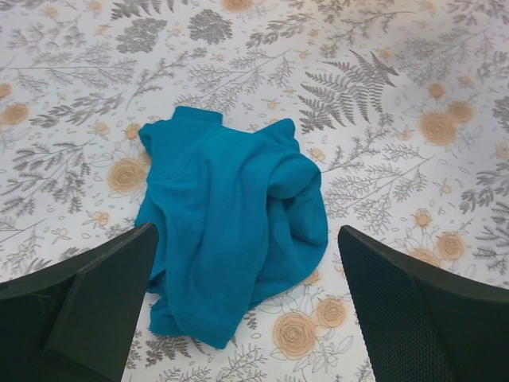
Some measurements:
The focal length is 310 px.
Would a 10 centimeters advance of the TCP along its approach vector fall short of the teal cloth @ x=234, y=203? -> No.
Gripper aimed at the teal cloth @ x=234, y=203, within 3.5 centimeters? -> No.
